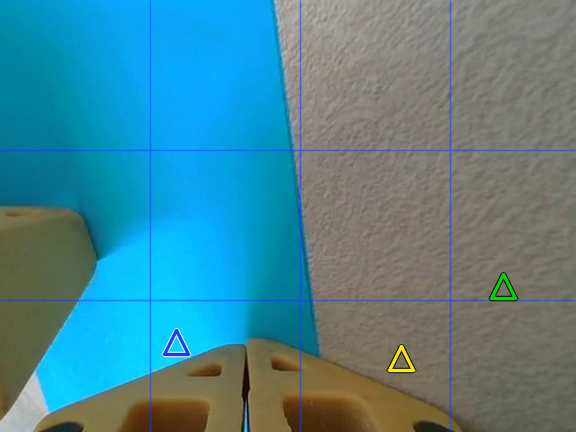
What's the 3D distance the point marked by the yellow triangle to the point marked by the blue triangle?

Around 5.5 centimetres

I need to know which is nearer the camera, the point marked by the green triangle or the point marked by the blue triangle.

The point marked by the green triangle

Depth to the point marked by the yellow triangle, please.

Around 7.1 centimetres

